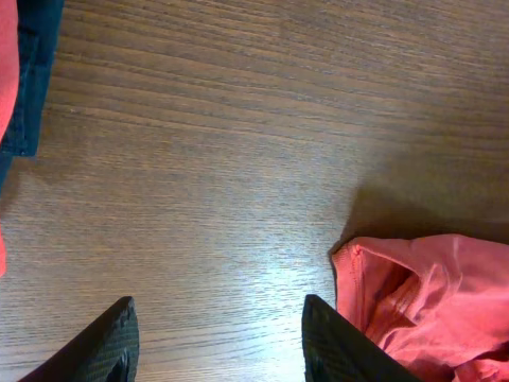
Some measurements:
end effector lateral offset to the T-shirt located at (444, 309) - 17.7 cm right
the T-shirt located at (444, 309) camera range - 27.0 cm
